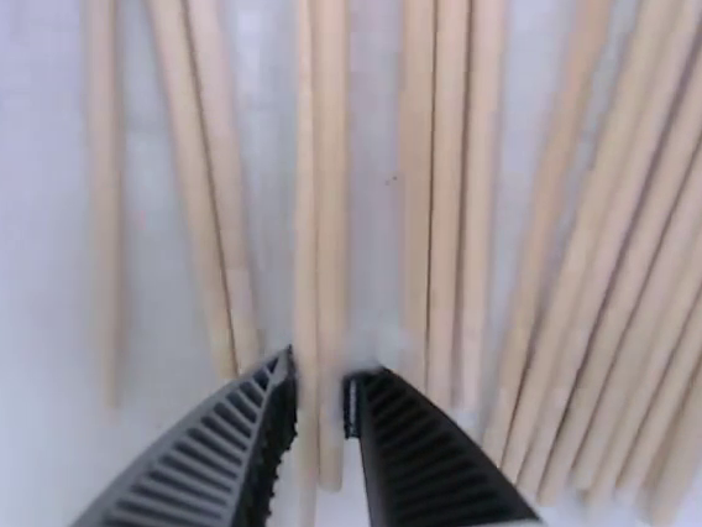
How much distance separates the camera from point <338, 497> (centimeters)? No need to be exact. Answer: 17 cm from the camera.
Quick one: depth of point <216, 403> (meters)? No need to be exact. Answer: Depth: 0.12 m.
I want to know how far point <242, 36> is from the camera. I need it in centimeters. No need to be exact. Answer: About 11 cm.
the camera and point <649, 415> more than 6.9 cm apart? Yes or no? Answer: Yes
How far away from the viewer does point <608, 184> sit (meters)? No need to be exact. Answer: Roughly 0.13 m.
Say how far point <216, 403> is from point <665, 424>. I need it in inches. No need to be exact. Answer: roughly 5 in
